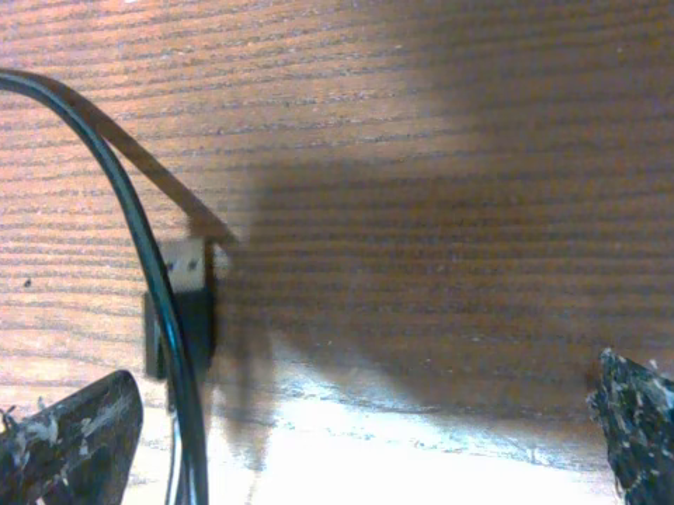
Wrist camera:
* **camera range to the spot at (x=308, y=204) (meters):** 0.112
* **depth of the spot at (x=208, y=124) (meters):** 0.117
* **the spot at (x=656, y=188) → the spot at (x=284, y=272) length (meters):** 0.086
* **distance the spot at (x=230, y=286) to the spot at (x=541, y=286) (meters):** 0.075
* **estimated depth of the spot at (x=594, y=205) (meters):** 0.096
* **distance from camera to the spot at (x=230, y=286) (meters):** 0.118
